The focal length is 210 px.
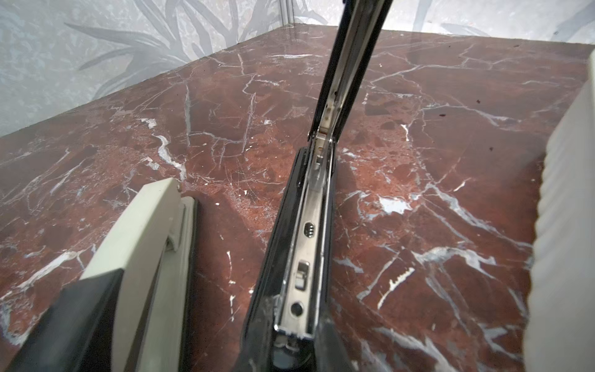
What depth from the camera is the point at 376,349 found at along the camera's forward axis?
0.102 meters

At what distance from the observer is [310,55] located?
40.0 centimetres

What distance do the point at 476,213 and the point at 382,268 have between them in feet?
0.253

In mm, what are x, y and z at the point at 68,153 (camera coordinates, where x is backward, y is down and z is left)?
(-288, -44, 304)

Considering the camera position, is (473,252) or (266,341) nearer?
(266,341)

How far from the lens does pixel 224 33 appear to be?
57.3 cm

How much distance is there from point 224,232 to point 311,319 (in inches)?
4.15

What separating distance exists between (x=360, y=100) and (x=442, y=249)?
19.2 cm

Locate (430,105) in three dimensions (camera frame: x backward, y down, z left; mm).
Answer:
(-230, -84, -155)

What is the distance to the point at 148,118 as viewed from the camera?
0.322m

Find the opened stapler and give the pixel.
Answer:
[307,232]

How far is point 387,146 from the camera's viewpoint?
0.198 metres

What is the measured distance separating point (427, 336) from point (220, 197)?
0.543 ft

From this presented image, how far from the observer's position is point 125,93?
419 millimetres

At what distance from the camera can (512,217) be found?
0.443ft

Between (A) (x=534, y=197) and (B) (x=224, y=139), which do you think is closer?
(A) (x=534, y=197)

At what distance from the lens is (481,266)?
0.119 metres

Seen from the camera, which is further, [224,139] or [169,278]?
[224,139]
